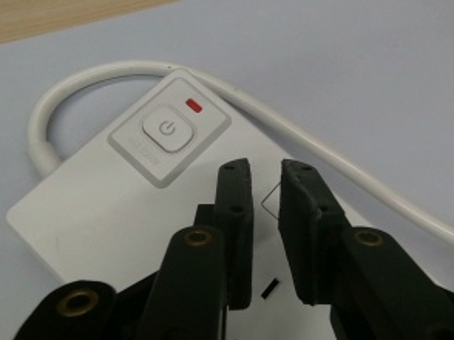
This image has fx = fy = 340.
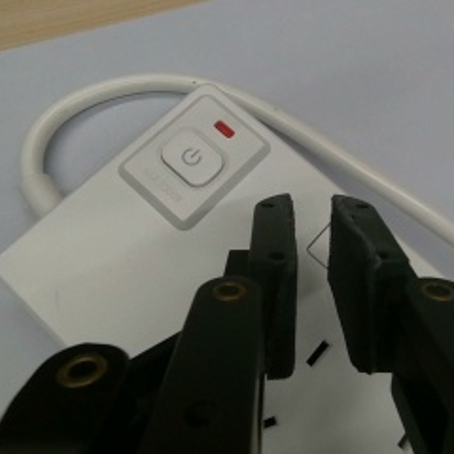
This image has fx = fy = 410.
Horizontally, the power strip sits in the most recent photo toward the left.
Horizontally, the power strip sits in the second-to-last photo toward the left.
